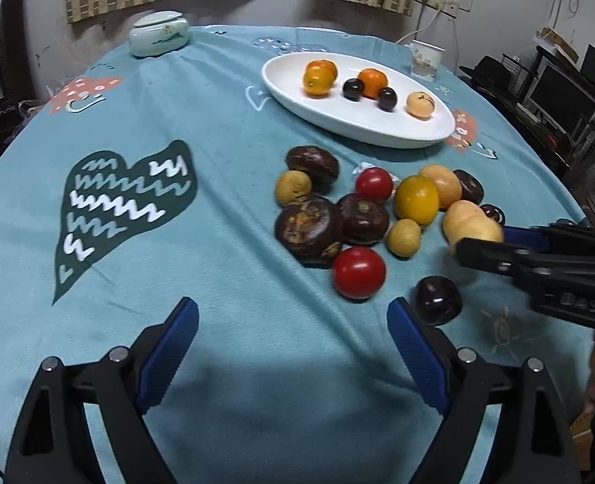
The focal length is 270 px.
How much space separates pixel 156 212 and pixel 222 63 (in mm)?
329

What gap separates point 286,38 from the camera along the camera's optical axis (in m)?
0.483

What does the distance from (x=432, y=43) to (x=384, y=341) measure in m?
1.448

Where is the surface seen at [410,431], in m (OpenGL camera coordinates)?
(0.062, -0.106, -0.112)

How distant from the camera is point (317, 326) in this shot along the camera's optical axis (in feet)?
0.495

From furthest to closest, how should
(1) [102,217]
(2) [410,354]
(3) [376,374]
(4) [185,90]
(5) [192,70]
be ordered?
(5) [192,70]
(4) [185,90]
(1) [102,217]
(3) [376,374]
(2) [410,354]

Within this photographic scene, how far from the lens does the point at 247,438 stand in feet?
0.355

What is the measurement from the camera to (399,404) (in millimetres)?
124

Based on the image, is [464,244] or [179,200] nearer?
[464,244]

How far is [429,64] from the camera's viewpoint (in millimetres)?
412

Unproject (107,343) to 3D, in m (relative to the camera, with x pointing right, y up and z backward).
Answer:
(-0.112, -0.063, -0.123)

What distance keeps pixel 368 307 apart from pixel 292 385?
0.220 ft

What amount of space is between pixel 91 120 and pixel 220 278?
0.945ft

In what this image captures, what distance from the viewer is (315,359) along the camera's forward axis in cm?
13.9

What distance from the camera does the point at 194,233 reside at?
17.6 cm

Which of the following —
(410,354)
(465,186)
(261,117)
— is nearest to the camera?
(410,354)

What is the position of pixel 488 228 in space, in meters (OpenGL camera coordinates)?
(0.129, 0.007, -0.149)

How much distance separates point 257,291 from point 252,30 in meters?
0.644

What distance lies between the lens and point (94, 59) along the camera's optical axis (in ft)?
2.578

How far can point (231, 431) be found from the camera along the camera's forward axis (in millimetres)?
109

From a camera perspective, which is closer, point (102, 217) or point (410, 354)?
point (410, 354)

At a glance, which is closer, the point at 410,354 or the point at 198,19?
the point at 410,354

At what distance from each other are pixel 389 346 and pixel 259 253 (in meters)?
0.100
